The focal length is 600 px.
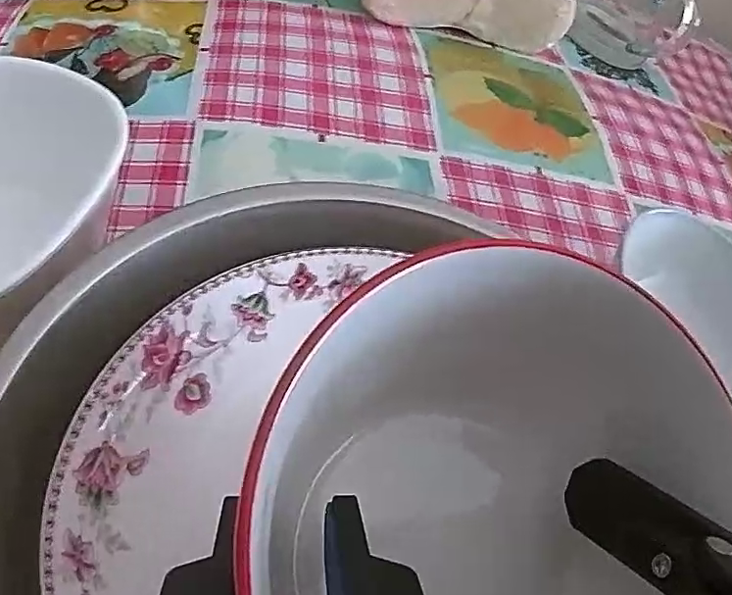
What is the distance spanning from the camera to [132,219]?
23.8 cm

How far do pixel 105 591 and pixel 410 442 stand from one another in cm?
8.5

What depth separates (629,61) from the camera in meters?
0.429

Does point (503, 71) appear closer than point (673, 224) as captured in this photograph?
No

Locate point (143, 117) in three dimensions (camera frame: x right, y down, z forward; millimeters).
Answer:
(-106, -91, 271)

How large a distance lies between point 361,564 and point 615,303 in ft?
0.262

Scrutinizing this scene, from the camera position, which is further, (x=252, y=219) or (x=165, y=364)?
(x=252, y=219)

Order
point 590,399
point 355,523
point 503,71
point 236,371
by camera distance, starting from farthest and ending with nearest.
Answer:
1. point 503,71
2. point 236,371
3. point 590,399
4. point 355,523

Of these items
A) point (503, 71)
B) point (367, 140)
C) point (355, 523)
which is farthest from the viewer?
point (503, 71)

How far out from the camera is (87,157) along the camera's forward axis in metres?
0.190

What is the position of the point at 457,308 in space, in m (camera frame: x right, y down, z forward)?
(0.020, 0.002, 0.128)

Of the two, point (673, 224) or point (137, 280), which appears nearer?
point (137, 280)

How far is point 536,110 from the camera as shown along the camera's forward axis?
1.152 ft

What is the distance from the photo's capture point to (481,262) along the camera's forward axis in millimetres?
122

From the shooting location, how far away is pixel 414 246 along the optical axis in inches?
7.63

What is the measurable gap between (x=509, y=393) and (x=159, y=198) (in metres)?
0.173

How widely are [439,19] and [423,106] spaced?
0.284 ft

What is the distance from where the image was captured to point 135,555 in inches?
5.41

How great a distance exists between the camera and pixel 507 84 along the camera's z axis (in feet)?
1.171

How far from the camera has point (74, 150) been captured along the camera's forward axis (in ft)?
0.646

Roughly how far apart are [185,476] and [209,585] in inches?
3.03

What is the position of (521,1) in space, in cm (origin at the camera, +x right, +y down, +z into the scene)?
(10.5, -19.3, 34.9)

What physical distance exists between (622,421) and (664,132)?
1.096 feet
